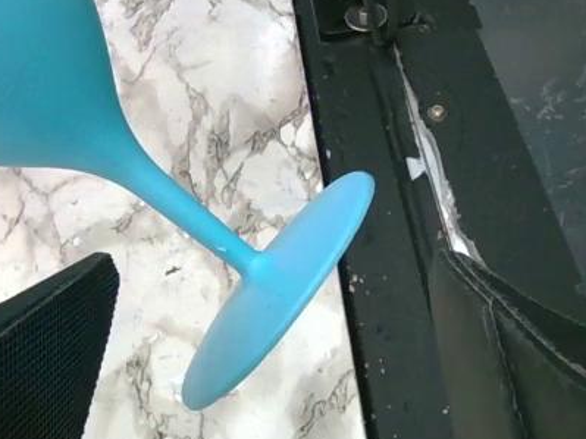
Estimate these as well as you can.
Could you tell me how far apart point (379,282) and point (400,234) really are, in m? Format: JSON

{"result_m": 0.033}

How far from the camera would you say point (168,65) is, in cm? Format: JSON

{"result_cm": 45.3}

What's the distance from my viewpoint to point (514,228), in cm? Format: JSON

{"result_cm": 35.7}

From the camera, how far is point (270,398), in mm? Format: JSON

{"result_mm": 324}

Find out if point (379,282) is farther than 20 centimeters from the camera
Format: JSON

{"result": true}

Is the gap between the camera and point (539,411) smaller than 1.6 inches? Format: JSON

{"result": false}

